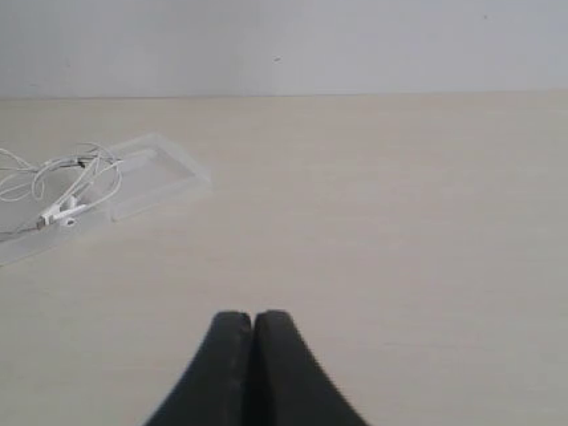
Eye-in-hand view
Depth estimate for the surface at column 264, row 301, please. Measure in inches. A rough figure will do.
17 inches

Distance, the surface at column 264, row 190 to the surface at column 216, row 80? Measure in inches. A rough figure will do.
9 inches

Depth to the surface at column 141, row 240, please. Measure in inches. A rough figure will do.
20 inches

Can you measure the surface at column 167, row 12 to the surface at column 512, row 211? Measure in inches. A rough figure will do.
16 inches

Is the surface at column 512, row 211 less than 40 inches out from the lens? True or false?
True

